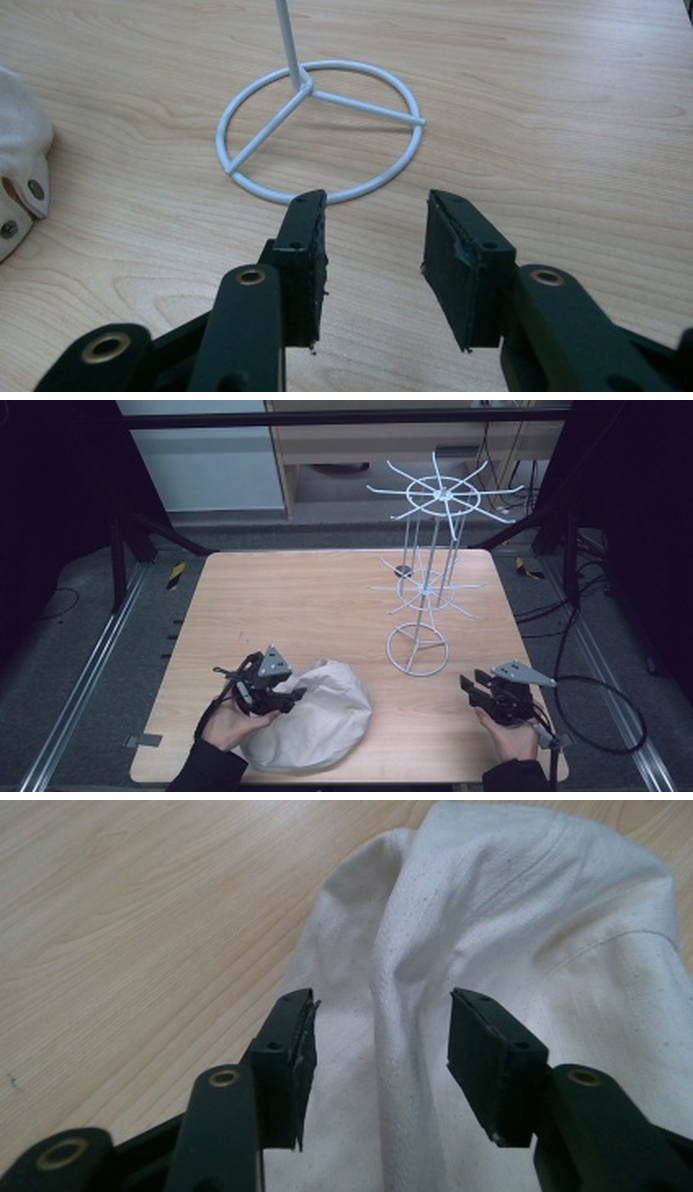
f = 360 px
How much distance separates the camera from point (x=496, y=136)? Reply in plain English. 9 inches, roughly.
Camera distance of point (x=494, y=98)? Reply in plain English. About 9 inches from the camera.
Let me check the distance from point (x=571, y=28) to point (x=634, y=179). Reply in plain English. About 6 inches.
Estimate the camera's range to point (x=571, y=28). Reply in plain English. Its depth is about 11 inches.
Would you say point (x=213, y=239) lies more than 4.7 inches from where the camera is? yes
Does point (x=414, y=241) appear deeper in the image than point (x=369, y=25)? no
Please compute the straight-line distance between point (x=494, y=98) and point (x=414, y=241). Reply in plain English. Roughly 5 inches.
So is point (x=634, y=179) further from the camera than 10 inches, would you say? no
